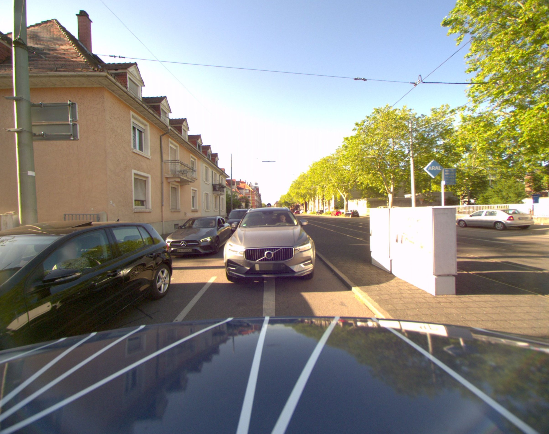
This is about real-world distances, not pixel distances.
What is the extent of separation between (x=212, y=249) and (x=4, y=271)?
4892mm

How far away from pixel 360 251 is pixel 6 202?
50.1 ft

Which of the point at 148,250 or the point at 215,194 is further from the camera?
the point at 215,194

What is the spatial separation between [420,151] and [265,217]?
29.9m

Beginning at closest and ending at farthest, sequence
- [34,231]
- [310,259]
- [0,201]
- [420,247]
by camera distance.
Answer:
[420,247]
[310,259]
[34,231]
[0,201]

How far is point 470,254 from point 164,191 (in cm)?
1592

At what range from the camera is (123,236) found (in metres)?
3.25

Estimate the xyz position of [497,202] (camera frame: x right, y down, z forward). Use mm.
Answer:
(23206, -1531, 22399)

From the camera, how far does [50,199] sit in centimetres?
886

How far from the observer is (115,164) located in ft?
31.4

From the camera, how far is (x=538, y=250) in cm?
735

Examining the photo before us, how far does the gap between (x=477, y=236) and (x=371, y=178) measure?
20.7 m

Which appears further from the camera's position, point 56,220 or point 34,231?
point 56,220

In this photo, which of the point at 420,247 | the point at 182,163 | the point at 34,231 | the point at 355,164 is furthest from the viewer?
the point at 355,164

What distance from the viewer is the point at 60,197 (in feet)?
29.1

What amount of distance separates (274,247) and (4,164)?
13188 millimetres

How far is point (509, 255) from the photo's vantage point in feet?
21.8

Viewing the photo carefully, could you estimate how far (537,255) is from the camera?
6.54 metres

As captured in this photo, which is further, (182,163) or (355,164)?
(355,164)

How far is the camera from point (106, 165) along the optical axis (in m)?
8.99

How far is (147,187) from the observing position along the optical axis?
1224 centimetres

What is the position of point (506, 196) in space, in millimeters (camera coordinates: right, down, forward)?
(23397, -2101, 21767)

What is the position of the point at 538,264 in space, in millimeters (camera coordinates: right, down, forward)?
(6779, 1203, 5598)
